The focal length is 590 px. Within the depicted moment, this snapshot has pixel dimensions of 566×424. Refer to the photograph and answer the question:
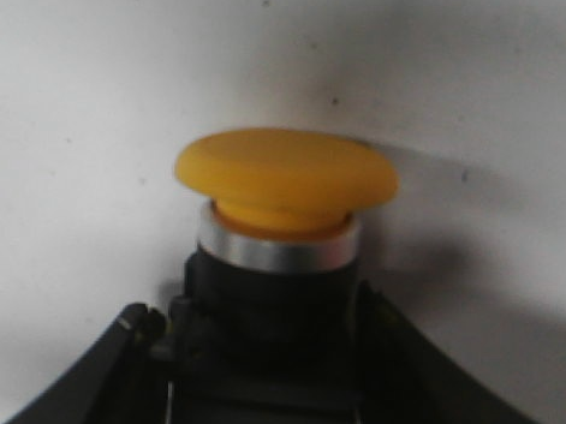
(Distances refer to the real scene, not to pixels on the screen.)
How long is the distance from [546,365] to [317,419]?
5.7cm

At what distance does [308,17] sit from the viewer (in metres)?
0.11

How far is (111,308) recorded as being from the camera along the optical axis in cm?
12.9

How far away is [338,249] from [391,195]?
2.0 centimetres

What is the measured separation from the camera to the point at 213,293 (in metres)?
0.10

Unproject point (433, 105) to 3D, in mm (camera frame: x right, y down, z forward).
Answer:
(29, -21, 115)

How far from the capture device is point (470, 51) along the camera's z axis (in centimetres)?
11.2

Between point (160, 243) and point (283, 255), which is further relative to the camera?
point (160, 243)

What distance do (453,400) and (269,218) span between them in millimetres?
36

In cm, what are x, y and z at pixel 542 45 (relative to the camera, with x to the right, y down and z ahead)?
(4.8, -3.1, 11.1)

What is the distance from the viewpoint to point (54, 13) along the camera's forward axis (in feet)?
0.37

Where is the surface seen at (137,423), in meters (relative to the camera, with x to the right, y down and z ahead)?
(-0.018, 0.026, 0.075)

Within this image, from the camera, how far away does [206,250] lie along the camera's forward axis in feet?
0.32

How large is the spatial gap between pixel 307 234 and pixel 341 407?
28mm

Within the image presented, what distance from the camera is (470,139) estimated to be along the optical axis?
4.59 inches

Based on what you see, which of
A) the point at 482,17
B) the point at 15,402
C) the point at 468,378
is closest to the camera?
the point at 468,378

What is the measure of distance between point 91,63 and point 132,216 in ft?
0.11

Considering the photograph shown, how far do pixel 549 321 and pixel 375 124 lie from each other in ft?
0.18

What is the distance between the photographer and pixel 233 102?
0.382 ft

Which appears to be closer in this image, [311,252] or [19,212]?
[311,252]

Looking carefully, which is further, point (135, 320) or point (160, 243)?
point (160, 243)

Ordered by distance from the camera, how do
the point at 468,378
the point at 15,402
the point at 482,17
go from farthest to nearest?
the point at 15,402 > the point at 482,17 > the point at 468,378

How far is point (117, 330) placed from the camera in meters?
0.10
